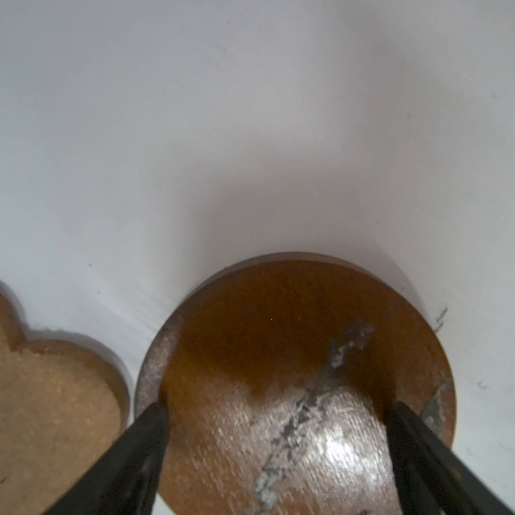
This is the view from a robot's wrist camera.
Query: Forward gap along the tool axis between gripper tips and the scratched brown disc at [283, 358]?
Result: 0.009 m
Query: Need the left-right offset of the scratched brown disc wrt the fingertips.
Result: 0.004 m right
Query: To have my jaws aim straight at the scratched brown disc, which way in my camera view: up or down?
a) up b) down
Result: a) up
